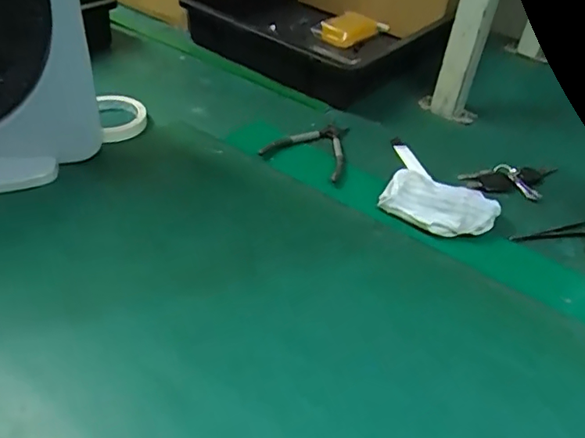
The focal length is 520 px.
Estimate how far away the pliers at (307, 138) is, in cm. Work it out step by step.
Edges: (259, 149), (339, 178)
Actual size parallel to the image plane ~ 11.3 cm
Size in the image = sqrt((339 - 259)**2 + (178 - 149)**2) = 85 px
Depth = focal length * actual size / size in the image = 520 * 11.3 / 85 = 69.1 cm
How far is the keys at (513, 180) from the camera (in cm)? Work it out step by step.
Edges: (457, 179), (556, 169)
Actual size parallel to the image plane ~ 12.8 cm
Size in the image = sqrt((556 - 457)**2 + (179 - 169)**2) = 100 px
Depth = focal length * actual size / size in the image = 520 * 12.8 / 100 = 66.6 cm
